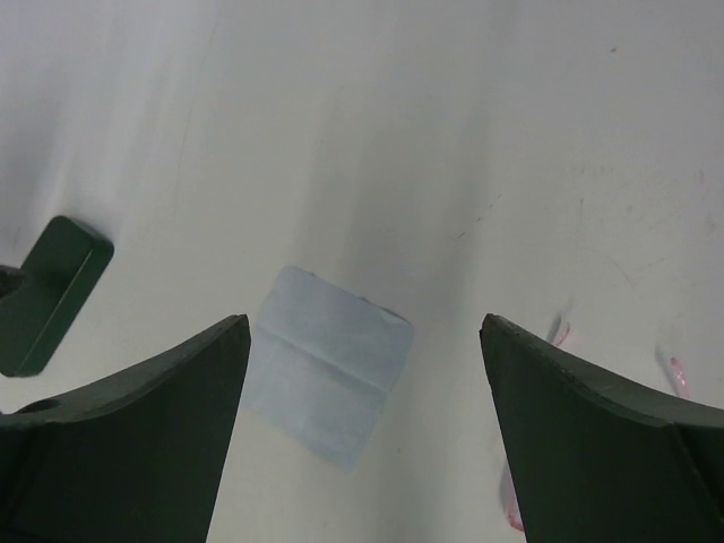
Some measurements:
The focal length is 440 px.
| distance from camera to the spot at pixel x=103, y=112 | 19.8 inches. |
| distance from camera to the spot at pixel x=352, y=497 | 14.4 inches. |
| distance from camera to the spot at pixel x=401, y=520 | 13.9 inches. |
